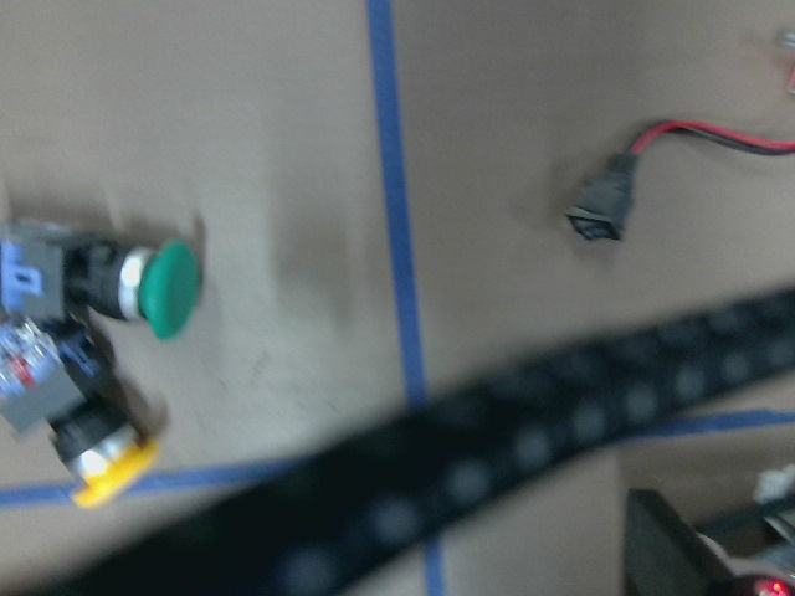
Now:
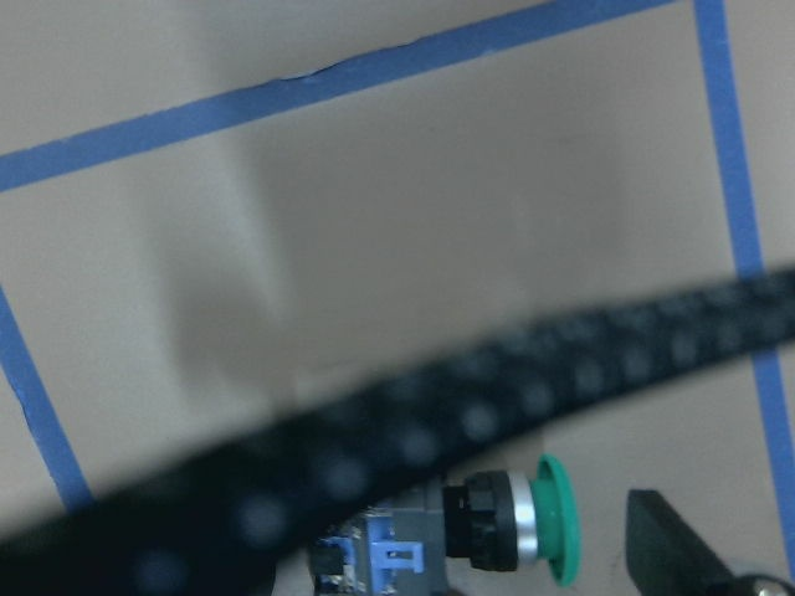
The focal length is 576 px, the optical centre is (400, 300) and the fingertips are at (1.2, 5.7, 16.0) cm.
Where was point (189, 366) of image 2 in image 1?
out of view
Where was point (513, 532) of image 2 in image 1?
[115, 285]
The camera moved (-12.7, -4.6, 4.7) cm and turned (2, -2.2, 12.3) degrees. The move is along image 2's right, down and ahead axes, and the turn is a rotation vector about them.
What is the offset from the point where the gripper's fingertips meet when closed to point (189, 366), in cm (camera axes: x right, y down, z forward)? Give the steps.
In image 1: out of view, so can't triangulate
Depth by eye ≈ 19.0 cm
Right of the camera = (x - centre x) · depth / focal length = (189 - 400) · 19.0 / 576 = -7.0 cm
Down from the camera = (y - centre y) · depth / focal length = (366 - 300) · 19.0 / 576 = 2.2 cm
From the fingertips = (right, down, depth) - fingertips = (-7.0, 2.2, 19.0) - (1.2, 5.7, 16.0) = (-8.2, -3.5, 3.0) cm
Between the fingers? no
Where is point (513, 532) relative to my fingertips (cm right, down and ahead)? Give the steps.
In image 1: (115, 285)
Lens distortion: small
Corrected for the turn = (115, 285) rotated by (-2, 2.2, -12.3) degrees = (147, 363)
Parallax in x = 147 - 513 = -366 px
Pixels from centre = 147 - 400 = -253 px
Depth = (focal length · move right - pixels from centre · move ahead) / parallax = (576 · (-12.7) - (-253) · 4.7) / (-366) = (-7315.2 - (-1189.1)) / (-366) = -6126.1 / (-366) = 16.7 cm
Right of the camera = (x - centre x) · depth / focal length = (513 - 400) · 16.7 / 576 = 3.3 cm
Down from the camera = (y - centre y) · depth / focal length = (532 - 300) · 16.7 / 576 = 6.7 cm
From the fingertips = (right, down, depth) - fingertips = (3.3, 6.7, 16.7) - (1.2, 5.7, 16.0) = (2.1, 1.0, 0.7) cm
Between the fingers? maybe
